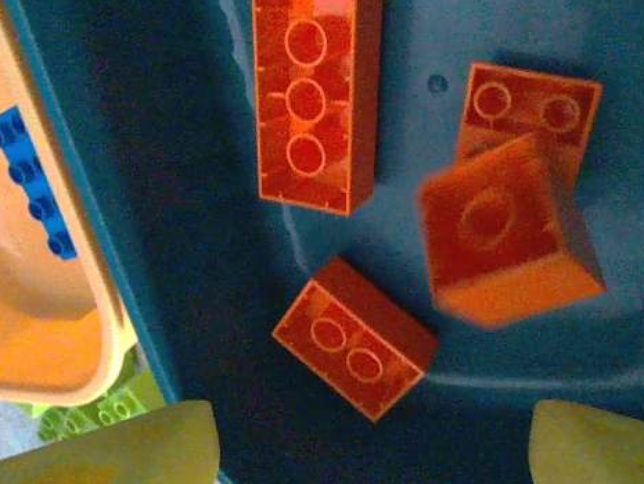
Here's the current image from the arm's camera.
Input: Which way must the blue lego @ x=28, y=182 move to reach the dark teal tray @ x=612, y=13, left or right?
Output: Right.
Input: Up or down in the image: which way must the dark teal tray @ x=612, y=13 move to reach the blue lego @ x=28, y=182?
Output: Down.
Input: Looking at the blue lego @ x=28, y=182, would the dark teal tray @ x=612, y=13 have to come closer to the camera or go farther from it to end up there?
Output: Farther.
